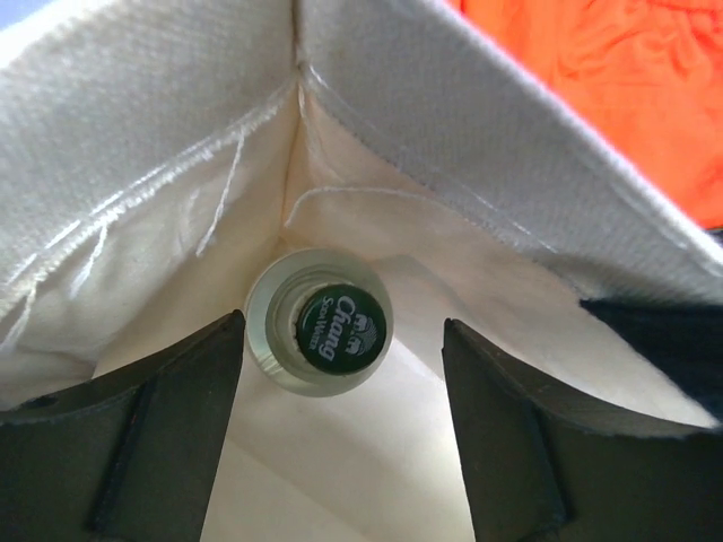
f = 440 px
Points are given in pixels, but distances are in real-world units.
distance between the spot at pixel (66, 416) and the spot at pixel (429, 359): 24.2 cm
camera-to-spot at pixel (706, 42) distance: 35.0 cm
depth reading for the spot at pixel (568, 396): 8.3 cm
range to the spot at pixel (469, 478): 11.2 cm
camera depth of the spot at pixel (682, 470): 4.3 cm
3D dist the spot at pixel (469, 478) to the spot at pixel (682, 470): 7.6 cm
